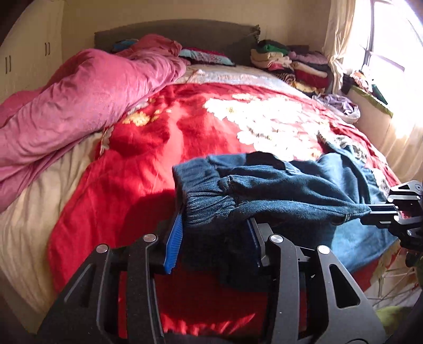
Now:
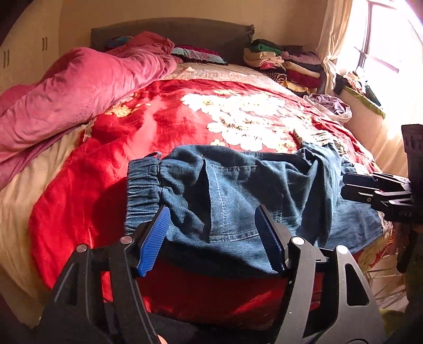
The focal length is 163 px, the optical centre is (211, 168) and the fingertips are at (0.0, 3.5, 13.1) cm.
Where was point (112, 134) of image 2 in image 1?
[135, 146]
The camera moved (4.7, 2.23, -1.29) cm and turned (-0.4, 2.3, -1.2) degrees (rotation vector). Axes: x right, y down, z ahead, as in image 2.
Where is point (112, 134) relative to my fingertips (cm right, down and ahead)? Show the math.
Match in image 1: (135, 146)
Lens distortion: too large to triangulate
Estimated depth ≈ 26.1 cm
Right of the camera ≈ -18.5 cm
Down from the camera ≈ -6.5 cm
Offset = (right, down, depth) - fingertips = (-18.5, -6.5, 26.1) - (0.0, 3.5, 13.1) = (-18.5, -10.0, 13.0) cm
Would closing now pinch that exact spot? no
